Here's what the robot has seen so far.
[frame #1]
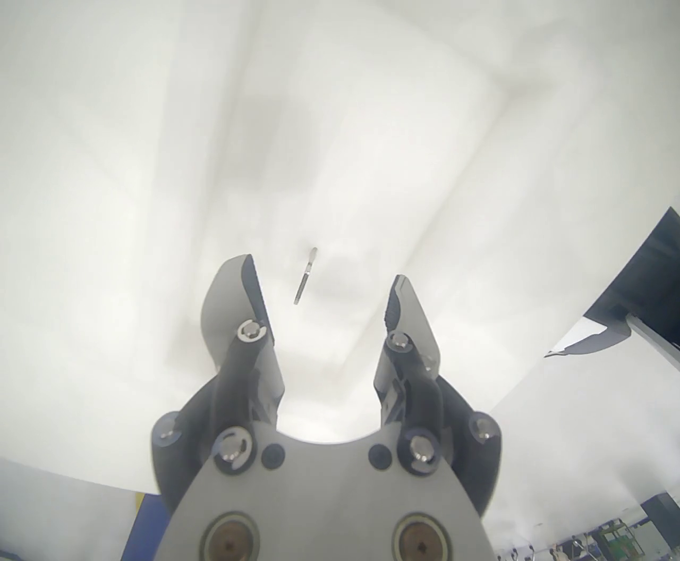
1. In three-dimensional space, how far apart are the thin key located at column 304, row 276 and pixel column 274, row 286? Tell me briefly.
23 mm
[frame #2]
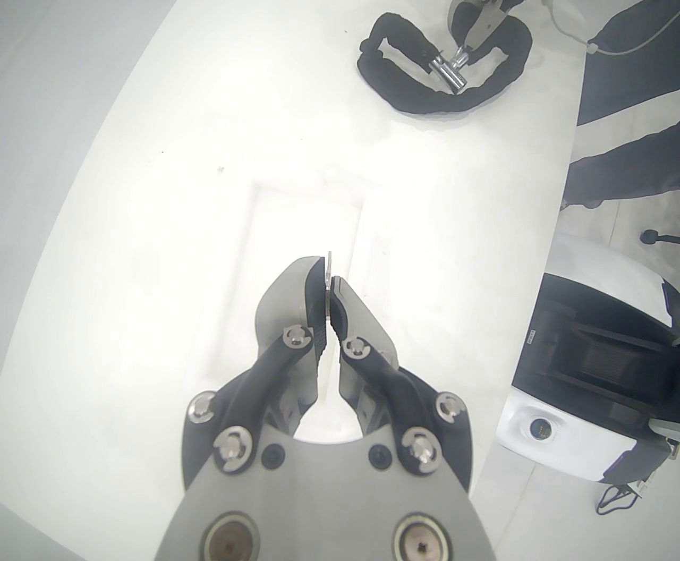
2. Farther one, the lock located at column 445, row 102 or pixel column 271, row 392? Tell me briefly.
The lock located at column 445, row 102 sits farther back.
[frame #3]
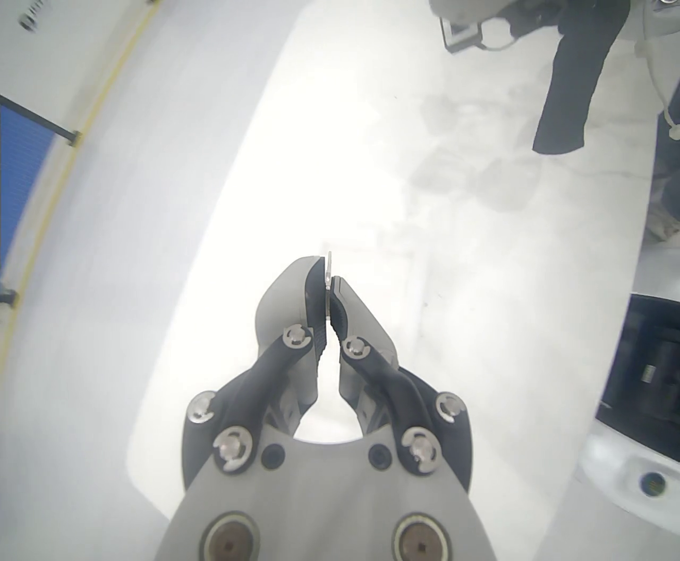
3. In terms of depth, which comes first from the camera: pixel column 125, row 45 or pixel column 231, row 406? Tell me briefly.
Pixel column 231, row 406 is in front.
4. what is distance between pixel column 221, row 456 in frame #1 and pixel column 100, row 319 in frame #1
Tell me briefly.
Approximately 198 mm.
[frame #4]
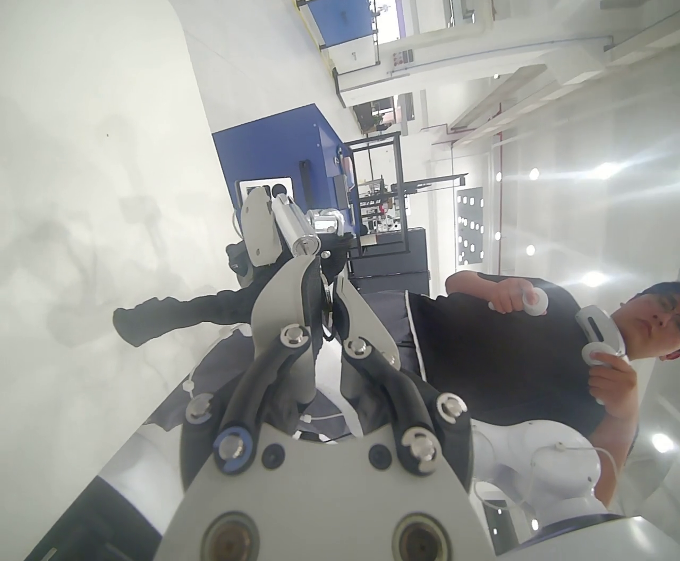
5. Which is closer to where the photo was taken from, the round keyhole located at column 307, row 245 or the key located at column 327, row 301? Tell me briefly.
The key is in front.
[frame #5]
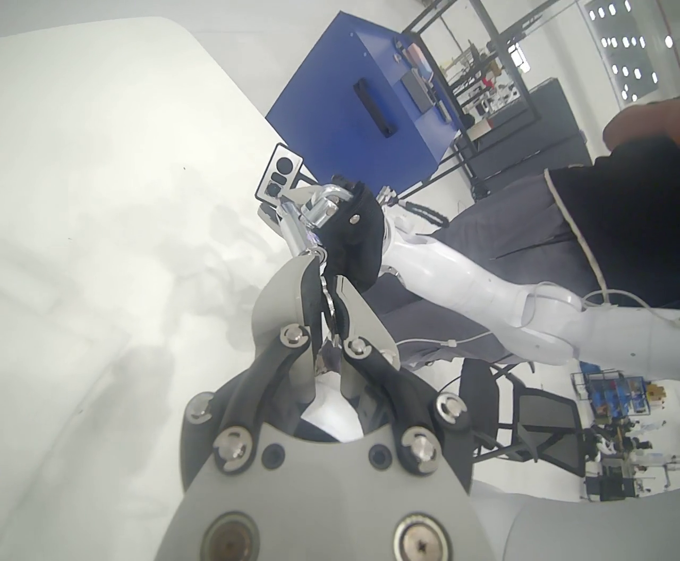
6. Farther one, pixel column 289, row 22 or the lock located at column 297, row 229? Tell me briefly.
Pixel column 289, row 22 lies farther out.
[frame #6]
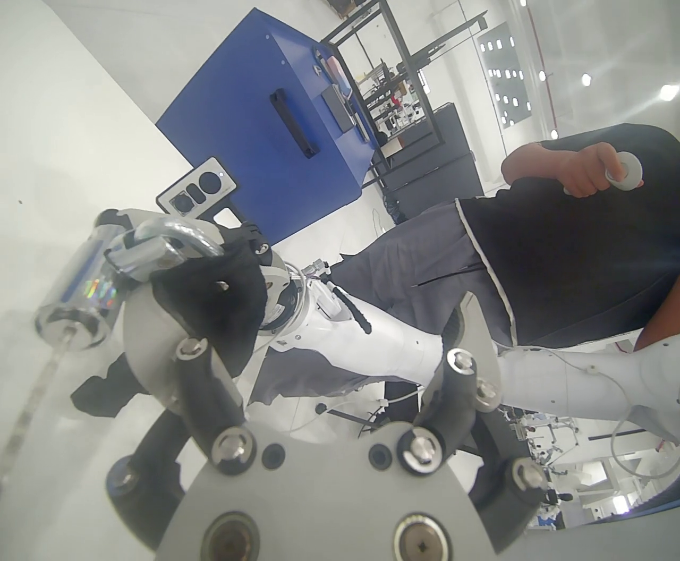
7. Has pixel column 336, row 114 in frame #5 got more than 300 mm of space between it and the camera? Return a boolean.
True
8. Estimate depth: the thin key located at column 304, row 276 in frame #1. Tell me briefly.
That's 180 mm.
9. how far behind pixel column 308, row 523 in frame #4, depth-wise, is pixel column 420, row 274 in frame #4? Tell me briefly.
4503 mm behind.
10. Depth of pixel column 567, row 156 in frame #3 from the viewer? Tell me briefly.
About 296 mm from the camera.
